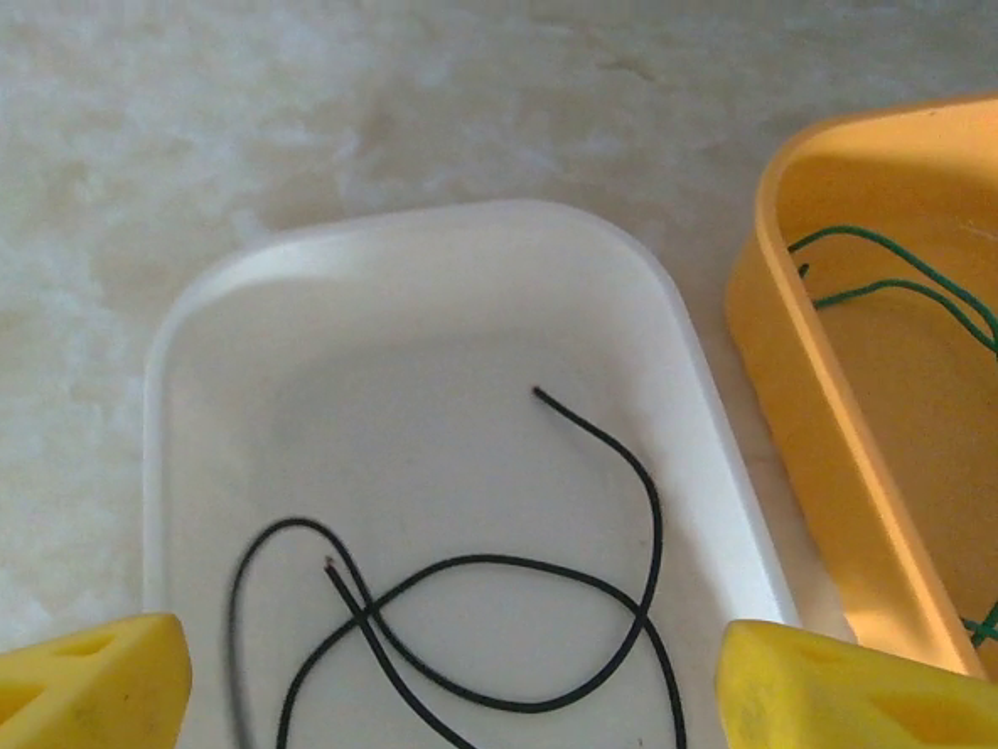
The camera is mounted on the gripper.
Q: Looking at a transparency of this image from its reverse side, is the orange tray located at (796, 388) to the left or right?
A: Left.
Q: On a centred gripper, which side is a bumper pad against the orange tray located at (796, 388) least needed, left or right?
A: Left.
